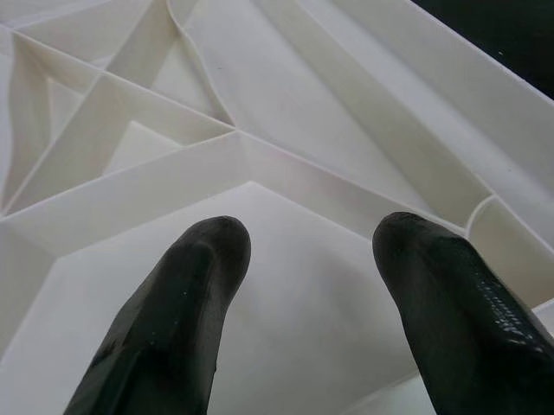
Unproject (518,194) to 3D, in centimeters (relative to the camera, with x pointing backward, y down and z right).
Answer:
(-13.3, -0.4, 9.1)

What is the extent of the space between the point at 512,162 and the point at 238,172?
0.11 meters

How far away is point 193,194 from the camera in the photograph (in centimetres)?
14.6

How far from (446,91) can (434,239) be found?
0.399ft

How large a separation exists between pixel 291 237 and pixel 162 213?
0.178 feet

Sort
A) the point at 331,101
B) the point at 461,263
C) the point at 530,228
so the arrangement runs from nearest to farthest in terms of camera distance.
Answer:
the point at 461,263 < the point at 530,228 < the point at 331,101

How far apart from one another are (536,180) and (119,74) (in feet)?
0.65

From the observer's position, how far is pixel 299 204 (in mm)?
144

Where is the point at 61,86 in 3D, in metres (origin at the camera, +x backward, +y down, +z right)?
(-0.186, -0.064, -0.118)

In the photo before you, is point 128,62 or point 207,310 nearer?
point 207,310

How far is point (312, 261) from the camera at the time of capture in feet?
0.42

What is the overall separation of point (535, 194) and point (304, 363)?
107mm

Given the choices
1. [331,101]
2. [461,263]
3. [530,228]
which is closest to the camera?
[461,263]

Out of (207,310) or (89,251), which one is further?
(89,251)

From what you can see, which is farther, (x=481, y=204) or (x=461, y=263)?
(x=481, y=204)

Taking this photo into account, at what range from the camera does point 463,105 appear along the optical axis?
16.3cm

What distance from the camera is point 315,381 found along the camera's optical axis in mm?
98

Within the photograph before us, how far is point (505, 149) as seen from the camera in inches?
5.78

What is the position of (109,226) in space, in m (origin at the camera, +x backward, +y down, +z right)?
(-0.138, 0.009, -0.068)

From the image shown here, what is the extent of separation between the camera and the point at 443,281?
0.216 ft

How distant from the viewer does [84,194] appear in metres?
0.13

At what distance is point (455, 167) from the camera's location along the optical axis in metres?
0.14

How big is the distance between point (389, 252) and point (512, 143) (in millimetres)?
97
